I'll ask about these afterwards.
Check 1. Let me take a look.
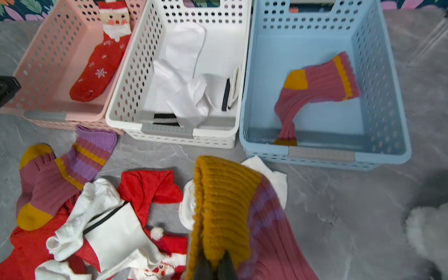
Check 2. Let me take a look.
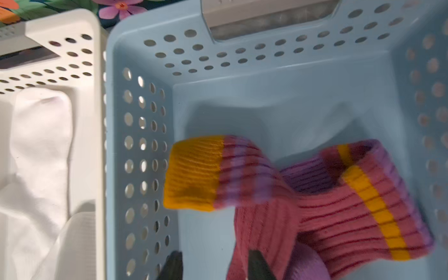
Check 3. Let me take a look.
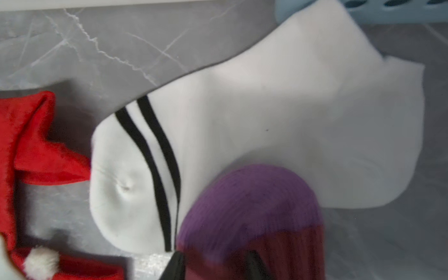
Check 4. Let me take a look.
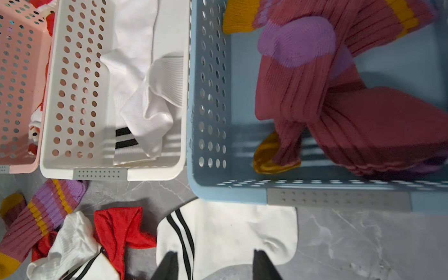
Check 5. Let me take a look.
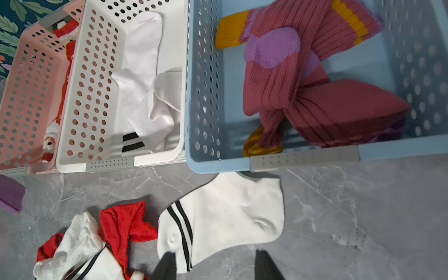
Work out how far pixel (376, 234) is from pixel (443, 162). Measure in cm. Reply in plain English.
The Euclidean distance from pixel (376, 234) to pixel (443, 162) measures 8.5 cm.
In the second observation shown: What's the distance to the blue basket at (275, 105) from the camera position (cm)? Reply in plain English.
The blue basket at (275, 105) sits 19.4 cm from the camera.
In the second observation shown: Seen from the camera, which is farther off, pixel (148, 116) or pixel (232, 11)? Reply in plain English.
Of the two, pixel (148, 116) and pixel (232, 11), the farther is pixel (148, 116).
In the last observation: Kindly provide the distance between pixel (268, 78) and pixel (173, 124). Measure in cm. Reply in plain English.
From pixel (268, 78) to pixel (173, 124) it is 15.9 cm.
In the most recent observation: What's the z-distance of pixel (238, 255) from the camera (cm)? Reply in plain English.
Looking through the camera, pixel (238, 255) is about 25.5 cm away.
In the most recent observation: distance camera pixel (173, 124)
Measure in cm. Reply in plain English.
From the lens, pixel (173, 124) is about 32.1 cm away.
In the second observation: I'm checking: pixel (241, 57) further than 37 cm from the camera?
nope
